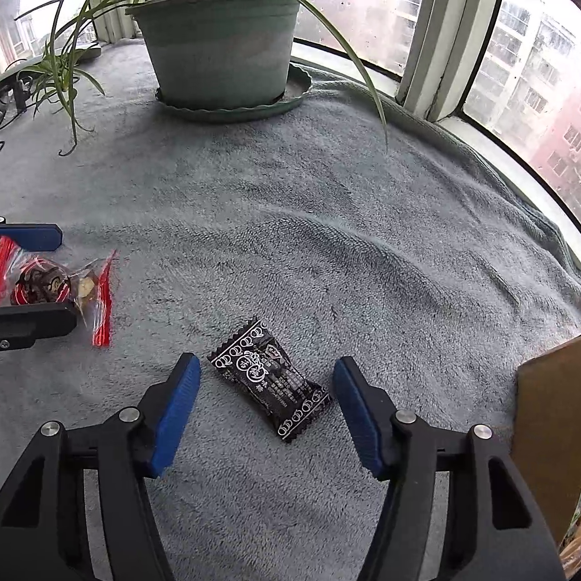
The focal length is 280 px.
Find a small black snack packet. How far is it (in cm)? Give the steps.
Location: (251, 359)
Edge pixels: (251, 397), (290, 360)
Size in the image = sqrt((290 - 251)^2 + (397 - 360)^2) = 54 px
Real size ≈ 2.2 cm
Depth = focal length * real size / size in the image = 280 * 2.2 / 54 = 11.4 cm
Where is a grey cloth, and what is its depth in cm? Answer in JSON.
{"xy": [403, 258], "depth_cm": 14.2}
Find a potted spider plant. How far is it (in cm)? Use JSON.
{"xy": [217, 54], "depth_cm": 14.6}
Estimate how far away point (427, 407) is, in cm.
10.9
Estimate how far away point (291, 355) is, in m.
0.123
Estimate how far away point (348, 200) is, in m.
0.162
